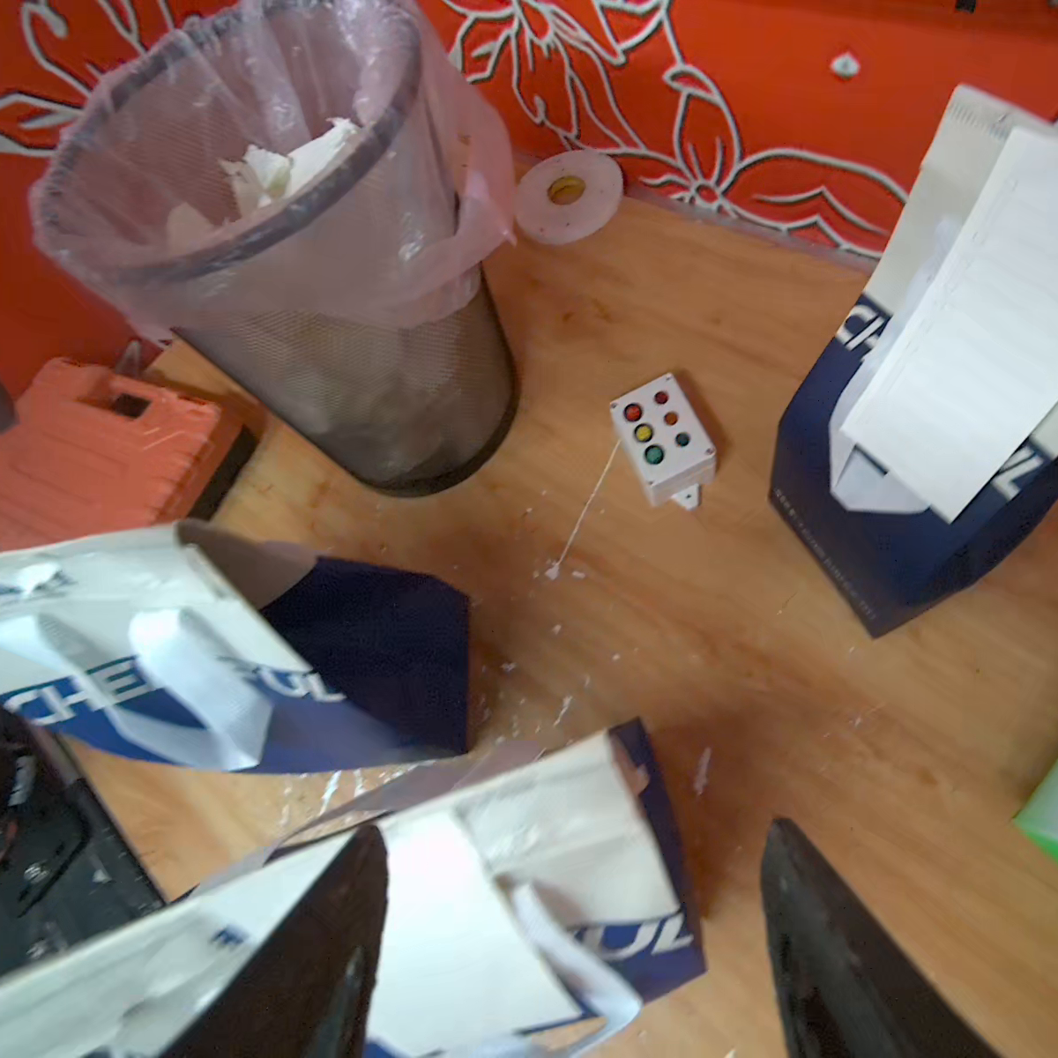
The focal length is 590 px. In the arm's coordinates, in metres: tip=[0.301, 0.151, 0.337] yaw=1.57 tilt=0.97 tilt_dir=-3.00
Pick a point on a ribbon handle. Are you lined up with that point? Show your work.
Ribbon handle: pixel (559, 954)
Where the gripper would land, going straight down: (642, 854)
Error right in the image ≈ -0.034 m
Error up in the image ≈ -0.028 m
Image right, in the arm's axes = (cos(yaw), sin(yaw)) = (cos(1.57), sin(1.57)) = (0.001, 1.000)
Image up, in the arm's axes = (-sin(yaw), cos(yaw)) = (-1.000, 0.001)
Move = error right * image right + error up * image up = -0.034 * (0.001, 1.000) + (-0.028) * (-1.000, 0.001) = (0.028, -0.034) m
Target = tip + move = (0.301, 0.151) + (0.028, -0.034) = (0.329, 0.117) m
Distance to move = sqrt(0.028^2 + (-0.034)^2) = 0.044 m
Lined up (within 0.02 m)? 0.044 >= 0.02, so no
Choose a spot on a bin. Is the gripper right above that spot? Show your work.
Bin: pixel (344, 368)
Where the gripper would land, going straight down: (642, 854)
Error right in the image ≈ -0.187 m
Error up in the image ≈ 0.254 m
Image right, in the arm's axes = (cos(yaw), sin(yaw)) = (cos(1.57), sin(1.57)) = (0.001, 1.000)
Image up, in the arm's axes = (-sin(yaw), cos(yaw)) = (-1.000, 0.001)
Move = error right * image right + error up * image up = -0.187 * (0.001, 1.000) + 0.254 * (-1.000, 0.001) = (-0.254, -0.187) m
Target = tip + move = (0.301, 0.151) + (-0.254, -0.187) = (0.047, -0.036) m
Distance to move = sqrt((-0.254)^2 + (-0.187)^2) = 0.315 m
Lined up (within 0.02 m)? 0.315 >= 0.02, so no
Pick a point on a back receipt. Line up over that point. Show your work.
Back receipt: pixel (1031, 319)
Where the gripper would land, going straight down: (642, 854)
Error right in the image ≈ 0.164 m
Error up in the image ≈ 0.181 m
Image right, in the arm's axes = (cos(yaw), sin(yaw)) = (cos(1.57), sin(1.57)) = (0.001, 1.000)
Image up, in the arm's axes = (-sin(yaw), cos(yaw)) = (-1.000, 0.001)
Move = error right * image right + error up * image up = 0.164 * (0.001, 1.000) + 0.181 * (-1.000, 0.001) = (-0.181, 0.164) m
Target = tip + move = (0.301, 0.151) + (-0.181, 0.164) = (0.120, 0.315) m
Distance to move = sqrt((-0.181)^2 + 0.164^2) = 0.244 m
Lined up already (within 0.02 m)? 0.244 >= 0.02, so no
